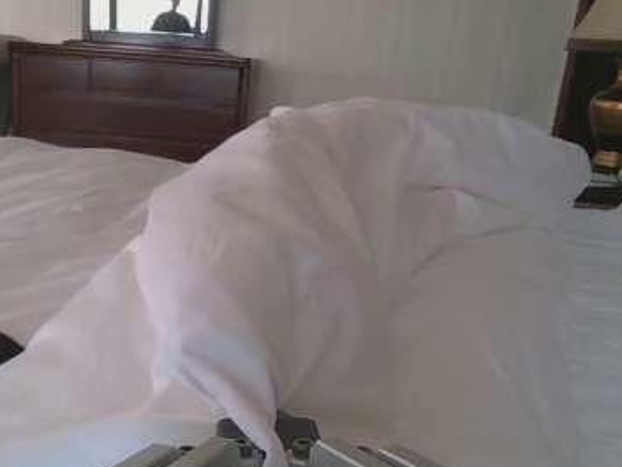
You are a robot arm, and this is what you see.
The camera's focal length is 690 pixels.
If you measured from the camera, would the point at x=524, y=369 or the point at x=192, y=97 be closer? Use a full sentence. In the comparison between the point at x=524, y=369 and the point at x=192, y=97, the closer to the camera is the point at x=524, y=369.
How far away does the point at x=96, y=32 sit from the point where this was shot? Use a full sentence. By my estimate, the point at x=96, y=32 is 3.49 m from the camera.
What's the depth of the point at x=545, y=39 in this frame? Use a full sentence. Seen from the camera, the point at x=545, y=39 lies at a depth of 3.59 m.
